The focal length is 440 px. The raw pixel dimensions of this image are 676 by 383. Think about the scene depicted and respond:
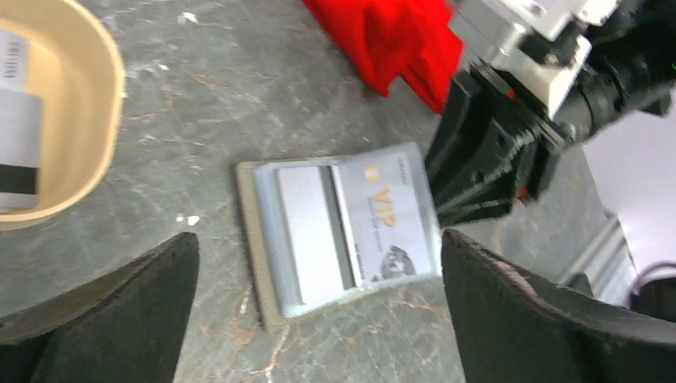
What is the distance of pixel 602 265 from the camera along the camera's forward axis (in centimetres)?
63.2

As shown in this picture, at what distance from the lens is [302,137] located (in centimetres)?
31.3

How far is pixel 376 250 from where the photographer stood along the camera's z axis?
1.033ft

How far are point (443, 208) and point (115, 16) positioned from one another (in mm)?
236

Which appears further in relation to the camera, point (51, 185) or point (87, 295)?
point (51, 185)

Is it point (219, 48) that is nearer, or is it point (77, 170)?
point (77, 170)

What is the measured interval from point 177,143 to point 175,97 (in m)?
0.028

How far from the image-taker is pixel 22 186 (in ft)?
0.622

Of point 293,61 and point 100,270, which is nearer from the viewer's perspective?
point 100,270

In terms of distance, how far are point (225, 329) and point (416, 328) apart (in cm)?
16.7

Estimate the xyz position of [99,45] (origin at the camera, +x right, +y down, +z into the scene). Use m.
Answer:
(-0.109, -0.067, 0.194)

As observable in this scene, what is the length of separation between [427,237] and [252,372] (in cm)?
14.4

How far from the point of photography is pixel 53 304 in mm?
86

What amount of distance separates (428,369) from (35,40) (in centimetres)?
34.0

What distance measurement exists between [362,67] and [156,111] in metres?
0.166

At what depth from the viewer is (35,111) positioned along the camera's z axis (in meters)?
0.200

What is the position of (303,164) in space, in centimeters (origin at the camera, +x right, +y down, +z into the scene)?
(-2.3, -1.8, 29.1)

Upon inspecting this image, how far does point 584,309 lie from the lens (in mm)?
83

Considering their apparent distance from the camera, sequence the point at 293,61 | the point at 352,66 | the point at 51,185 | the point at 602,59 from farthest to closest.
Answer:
the point at 352,66, the point at 293,61, the point at 602,59, the point at 51,185

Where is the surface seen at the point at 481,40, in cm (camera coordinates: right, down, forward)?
(7.1, -7.5, 21.8)

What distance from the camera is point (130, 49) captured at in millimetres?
241

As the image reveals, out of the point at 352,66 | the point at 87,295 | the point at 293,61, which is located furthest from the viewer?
the point at 352,66

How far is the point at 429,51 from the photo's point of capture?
0.425m
